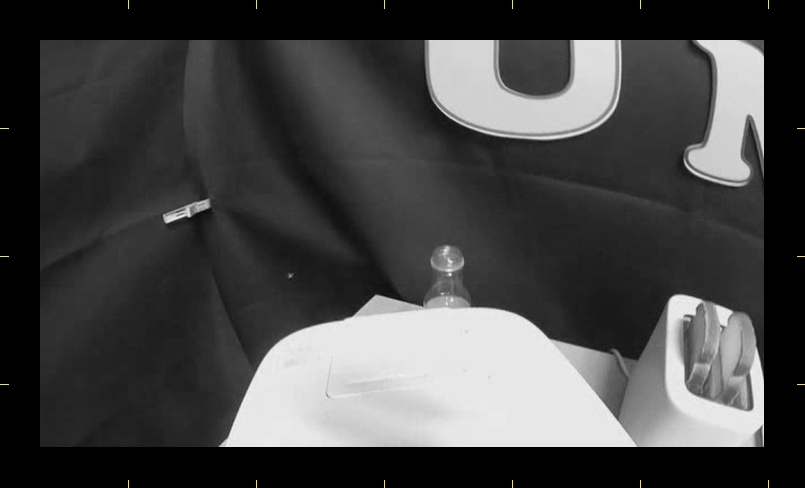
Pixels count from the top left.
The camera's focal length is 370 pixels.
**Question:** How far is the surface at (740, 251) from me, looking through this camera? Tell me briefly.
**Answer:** Roughly 13.5 inches from the viewpoint.

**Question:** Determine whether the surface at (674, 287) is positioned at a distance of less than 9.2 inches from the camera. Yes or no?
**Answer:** No

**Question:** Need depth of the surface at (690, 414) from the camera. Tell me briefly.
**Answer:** That's 7.4 inches.

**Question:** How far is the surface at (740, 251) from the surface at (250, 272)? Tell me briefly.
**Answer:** I get 34.9 inches.

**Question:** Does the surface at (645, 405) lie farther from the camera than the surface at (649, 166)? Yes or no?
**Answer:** No

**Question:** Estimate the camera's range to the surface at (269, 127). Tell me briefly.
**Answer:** About 23.7 inches.

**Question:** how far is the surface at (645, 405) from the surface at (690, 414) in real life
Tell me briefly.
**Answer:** Close to 3.5 inches.

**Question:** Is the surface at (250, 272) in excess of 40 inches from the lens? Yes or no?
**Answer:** No

